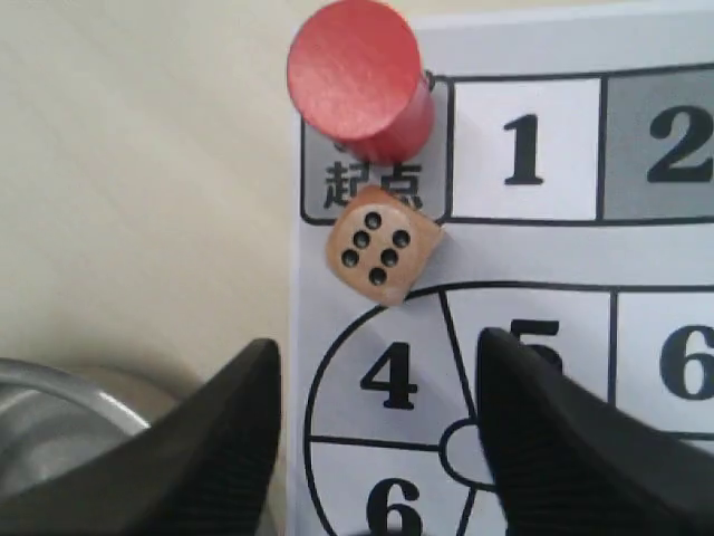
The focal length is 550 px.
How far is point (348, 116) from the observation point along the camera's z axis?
0.139 m

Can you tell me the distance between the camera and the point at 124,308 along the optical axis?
0.699 feet

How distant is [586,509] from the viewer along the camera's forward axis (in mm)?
66

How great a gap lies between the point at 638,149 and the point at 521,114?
3.8cm

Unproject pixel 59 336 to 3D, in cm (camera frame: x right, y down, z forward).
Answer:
(-11.7, 3.6, 21.9)

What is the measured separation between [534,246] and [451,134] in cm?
4.7

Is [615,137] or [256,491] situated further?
[615,137]

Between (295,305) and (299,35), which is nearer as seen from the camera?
(299,35)

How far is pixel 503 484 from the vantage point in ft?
0.339

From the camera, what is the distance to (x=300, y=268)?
19.9 cm

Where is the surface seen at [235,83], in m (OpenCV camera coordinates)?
(-0.044, -0.059, 0.201)

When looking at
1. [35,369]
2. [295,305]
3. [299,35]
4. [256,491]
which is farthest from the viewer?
[295,305]

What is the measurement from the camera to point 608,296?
0.179 metres

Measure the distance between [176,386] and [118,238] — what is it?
0.200 feet

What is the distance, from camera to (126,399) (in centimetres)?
16.9

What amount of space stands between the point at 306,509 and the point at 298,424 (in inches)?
1.21

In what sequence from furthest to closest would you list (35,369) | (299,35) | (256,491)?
(35,369), (299,35), (256,491)

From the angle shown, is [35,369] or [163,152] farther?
[163,152]

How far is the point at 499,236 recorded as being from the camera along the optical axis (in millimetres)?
185

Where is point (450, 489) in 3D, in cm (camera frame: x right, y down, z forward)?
(3.2, 8.4, 19.1)

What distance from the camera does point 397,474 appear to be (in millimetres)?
194

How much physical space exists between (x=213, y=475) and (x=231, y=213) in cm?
13.8

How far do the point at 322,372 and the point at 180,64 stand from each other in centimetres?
12.5
